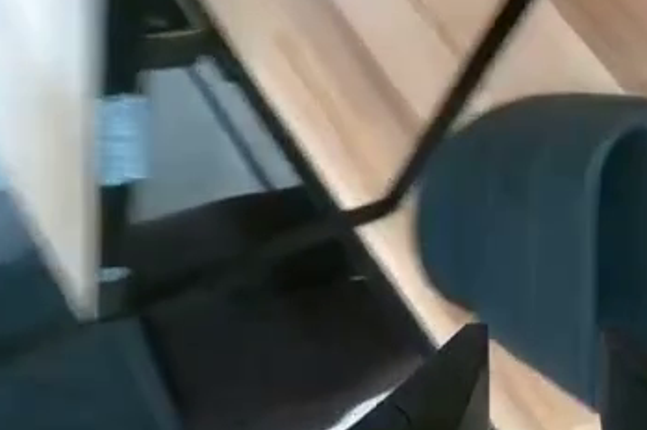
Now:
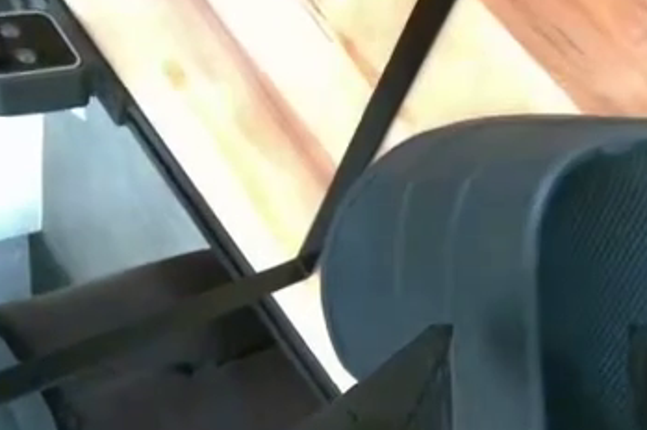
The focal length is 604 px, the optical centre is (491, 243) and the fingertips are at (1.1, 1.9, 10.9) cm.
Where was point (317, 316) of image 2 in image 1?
[403, 246]
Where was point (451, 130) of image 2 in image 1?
[524, 106]
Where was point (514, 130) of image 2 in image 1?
[575, 109]
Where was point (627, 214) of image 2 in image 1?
out of view
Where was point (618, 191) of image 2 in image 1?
out of view
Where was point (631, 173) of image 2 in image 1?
out of view
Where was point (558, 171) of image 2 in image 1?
[610, 144]
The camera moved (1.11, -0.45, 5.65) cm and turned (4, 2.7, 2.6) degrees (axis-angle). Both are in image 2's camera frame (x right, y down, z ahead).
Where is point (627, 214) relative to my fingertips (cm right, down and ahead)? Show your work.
Same point in image 1: out of view, so can't triangulate
Depth ≈ 14.2 cm
Right of the camera = (x - centre x) * depth / focal length = (627 - 491) * 14.2 / 604 = 3.2 cm
Down from the camera = (y - centre y) * depth / focal length = (214 - 243) * 14.2 / 604 = -0.7 cm
Offset = (right, down, depth) - fingertips = (3.2, -0.7, 14.2) - (1.1, 1.9, 10.9) = (2.1, -2.6, 3.3) cm
Between the fingers? no
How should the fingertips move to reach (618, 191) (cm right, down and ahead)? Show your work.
Same point in image 1: out of view, so can't triangulate
Depth ≈ 14.2 cm
Right of the camera = (x - centre x) * depth / focal length = (618 - 491) * 14.2 / 604 = 3.0 cm
Down from the camera = (y - centre y) * depth / focal length = (191 - 243) * 14.2 / 604 = -1.2 cm
Offset = (right, down, depth) - fingertips = (3.0, -1.2, 14.2) - (1.1, 1.9, 10.9) = (1.9, -3.1, 3.3) cm
Between the fingers? no
